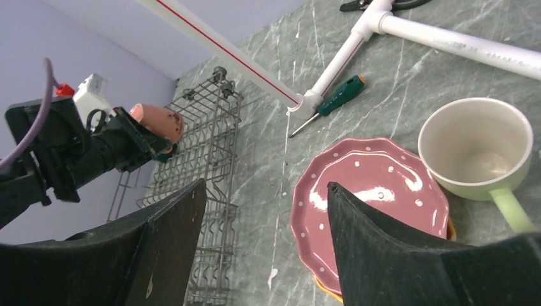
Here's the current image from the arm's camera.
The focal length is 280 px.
Along the viewing direction, how far away is the point at (351, 64)? In centimetres, please. Leave out the unit. -> 48.2
How much is the distance from the point at (174, 126) to the point at (523, 16)? In centimetres, please. Leave out the unit. -> 55.9
The point at (94, 132) from the point at (159, 110), distance? In centimetres, please. Leave out the unit. -> 12.4
What distance separates the point at (174, 126) from the camera? In centimetres, please. Leave out the unit. -> 54.9
Along the viewing direction, how far away is the point at (159, 110)? In centimetres, please. Leave out the unit. -> 52.9
